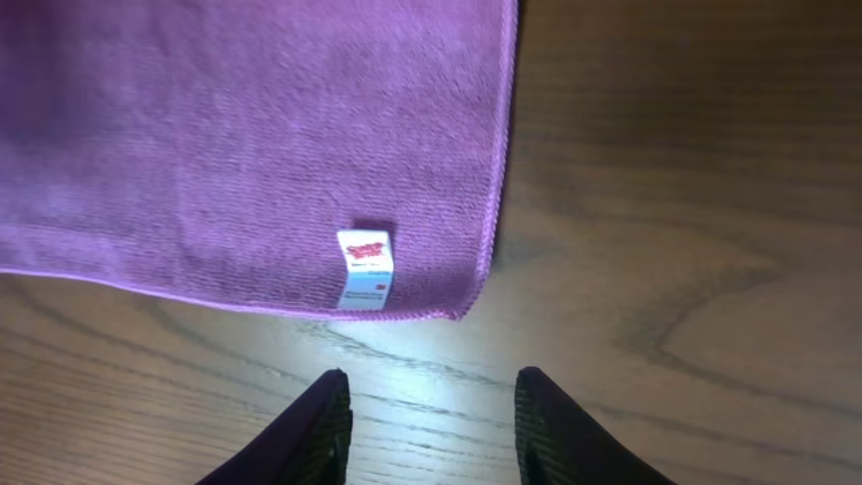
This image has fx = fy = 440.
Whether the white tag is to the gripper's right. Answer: Nope.
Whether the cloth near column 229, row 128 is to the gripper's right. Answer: Nope.
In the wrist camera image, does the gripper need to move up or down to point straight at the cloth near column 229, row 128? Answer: Up.
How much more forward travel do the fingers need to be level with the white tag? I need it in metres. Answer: 0.096 m.
